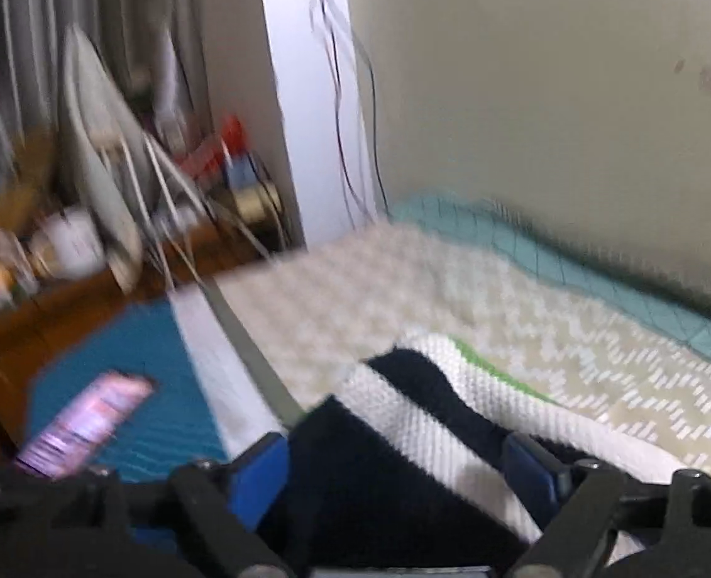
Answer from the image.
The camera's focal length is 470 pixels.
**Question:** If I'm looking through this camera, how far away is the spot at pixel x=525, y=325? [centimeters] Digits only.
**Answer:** 35.6

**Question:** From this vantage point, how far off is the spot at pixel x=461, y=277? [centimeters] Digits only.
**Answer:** 44.5

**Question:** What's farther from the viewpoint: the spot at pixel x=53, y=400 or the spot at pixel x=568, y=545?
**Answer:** spot at pixel x=53, y=400

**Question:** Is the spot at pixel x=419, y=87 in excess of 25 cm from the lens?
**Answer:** yep

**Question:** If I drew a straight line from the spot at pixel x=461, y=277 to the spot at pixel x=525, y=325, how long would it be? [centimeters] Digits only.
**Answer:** 10.3

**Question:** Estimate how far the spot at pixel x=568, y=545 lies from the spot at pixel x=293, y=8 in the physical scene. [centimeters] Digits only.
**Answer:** 77.7

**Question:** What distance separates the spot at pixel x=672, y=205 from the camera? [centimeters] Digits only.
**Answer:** 36.1

